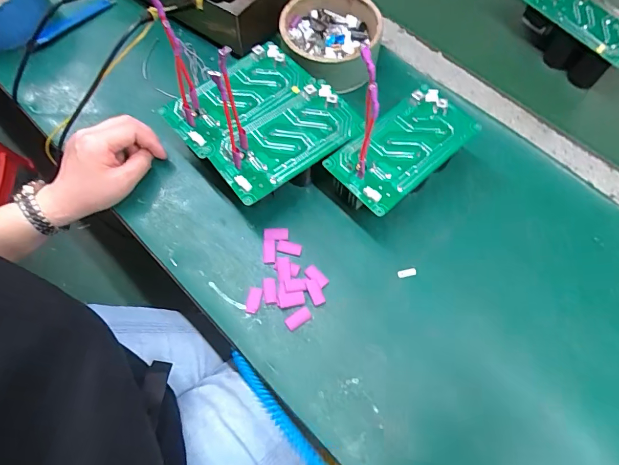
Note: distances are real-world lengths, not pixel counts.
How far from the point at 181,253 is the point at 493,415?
33.0 centimetres

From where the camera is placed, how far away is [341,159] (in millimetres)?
394

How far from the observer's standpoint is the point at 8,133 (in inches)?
52.45

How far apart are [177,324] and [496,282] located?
1.380 feet

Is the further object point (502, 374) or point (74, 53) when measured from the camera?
point (74, 53)

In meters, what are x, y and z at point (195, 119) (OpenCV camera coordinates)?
(-0.119, -0.118, 0.411)

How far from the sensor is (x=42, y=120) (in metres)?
0.469

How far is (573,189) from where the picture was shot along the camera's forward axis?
0.427 meters

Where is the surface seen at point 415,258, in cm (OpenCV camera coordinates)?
(10.9, 2.7, 40.7)

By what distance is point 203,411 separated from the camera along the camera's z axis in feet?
1.613

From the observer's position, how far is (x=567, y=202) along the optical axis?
42.1 centimetres

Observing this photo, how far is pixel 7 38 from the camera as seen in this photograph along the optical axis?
486 mm

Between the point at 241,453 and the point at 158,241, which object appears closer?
the point at 158,241

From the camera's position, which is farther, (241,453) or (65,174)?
(241,453)

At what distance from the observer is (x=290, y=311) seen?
0.381 metres

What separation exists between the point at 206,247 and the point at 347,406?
0.682 ft

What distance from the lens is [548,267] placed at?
1.287ft

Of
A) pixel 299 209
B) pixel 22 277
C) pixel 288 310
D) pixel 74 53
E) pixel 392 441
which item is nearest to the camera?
pixel 22 277

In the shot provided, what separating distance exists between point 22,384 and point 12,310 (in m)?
0.057

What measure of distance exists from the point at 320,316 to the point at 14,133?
1.448 meters

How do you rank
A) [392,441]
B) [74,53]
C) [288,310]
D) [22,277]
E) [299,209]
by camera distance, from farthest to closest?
[74,53] > [299,209] > [288,310] > [392,441] > [22,277]

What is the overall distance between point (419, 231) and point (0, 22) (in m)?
0.558

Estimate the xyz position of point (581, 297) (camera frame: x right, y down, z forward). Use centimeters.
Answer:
(26.7, 6.3, 38.6)
